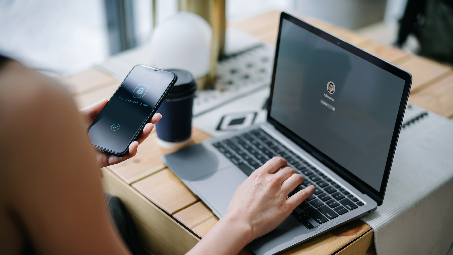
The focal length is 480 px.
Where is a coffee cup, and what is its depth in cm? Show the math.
Pixel: (177, 112)
Endpoints: (169, 148), (186, 70)
Apparent size = √((186 - 169)² + (148 - 70)²) = 80 px
Real size ≈ 12.6 cm
Depth = focal length · real size / apparent size = 480 · 12.6 / 80 = 75.6 cm
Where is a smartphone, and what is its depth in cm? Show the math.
Pixel: (130, 109)
Endpoints: (98, 148), (161, 70)
Apparent size = √((161 - 98)² + (148 - 70)²) = 100 px
Real size ≈ 14.9 cm
Depth = focal length · real size / apparent size = 480 · 14.9 / 100 = 71.5 cm
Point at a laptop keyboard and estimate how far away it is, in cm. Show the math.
Pixel: (271, 147)
Endpoints: (230, 138), (347, 211)
Apparent size = √((347 - 230)² + (211 - 138)²) = 138 px
Real size ≈ 20.9 cm
Depth = focal length · real size / apparent size = 480 · 20.9 / 138 = 72.7 cm
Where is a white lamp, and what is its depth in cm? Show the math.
Pixel: (182, 44)
Endpoints: (153, 32), (209, 55)
Apparent size = √((209 - 153)² + (55 - 32)²) = 61 px
Real size ≈ 11.6 cm
Depth = focal length · real size / apparent size = 480 · 11.6 / 61 = 91.3 cm
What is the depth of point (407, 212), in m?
0.69
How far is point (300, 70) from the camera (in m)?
0.75
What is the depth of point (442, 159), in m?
0.78
